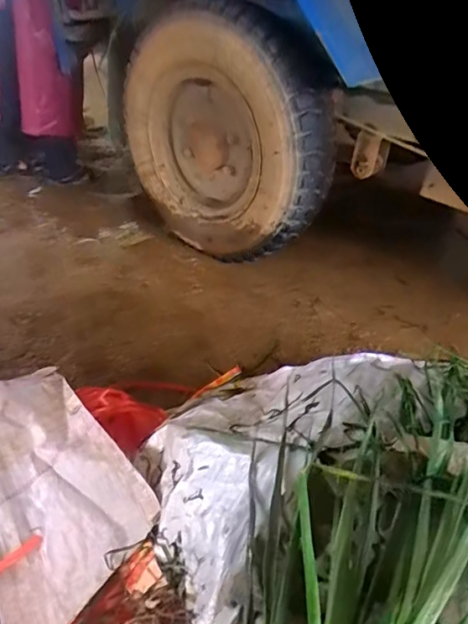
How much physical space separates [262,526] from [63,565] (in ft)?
1.118

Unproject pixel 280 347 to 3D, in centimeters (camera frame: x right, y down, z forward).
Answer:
(11.4, 8.7, 117.4)

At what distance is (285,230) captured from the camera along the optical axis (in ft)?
4.207

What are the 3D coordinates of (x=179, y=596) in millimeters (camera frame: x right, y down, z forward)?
(-62, 319, 539)

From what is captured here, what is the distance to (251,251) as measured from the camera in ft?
4.474

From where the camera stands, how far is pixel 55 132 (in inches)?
67.03

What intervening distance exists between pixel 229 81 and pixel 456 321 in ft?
2.774

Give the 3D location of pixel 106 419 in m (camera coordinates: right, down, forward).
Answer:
(-0.240, 0.202, 0.898)

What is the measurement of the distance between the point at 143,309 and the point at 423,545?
0.975 metres

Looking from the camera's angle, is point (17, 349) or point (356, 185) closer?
point (17, 349)

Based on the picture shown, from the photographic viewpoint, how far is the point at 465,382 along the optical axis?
668mm

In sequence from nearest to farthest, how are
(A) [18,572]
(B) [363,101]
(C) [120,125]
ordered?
1. (A) [18,572]
2. (B) [363,101]
3. (C) [120,125]

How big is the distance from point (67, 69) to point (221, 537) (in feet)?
4.841

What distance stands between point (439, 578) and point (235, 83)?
113.3cm

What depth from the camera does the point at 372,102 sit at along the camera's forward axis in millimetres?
1269

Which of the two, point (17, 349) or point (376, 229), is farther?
point (376, 229)

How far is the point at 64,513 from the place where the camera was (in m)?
0.737

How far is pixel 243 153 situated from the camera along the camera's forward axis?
1.279 m

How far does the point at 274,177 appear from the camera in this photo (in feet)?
3.981

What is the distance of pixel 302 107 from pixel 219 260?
481mm

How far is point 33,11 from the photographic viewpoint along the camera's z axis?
1441mm

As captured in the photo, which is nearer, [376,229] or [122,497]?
[122,497]

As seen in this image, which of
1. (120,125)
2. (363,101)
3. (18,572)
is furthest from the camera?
(120,125)
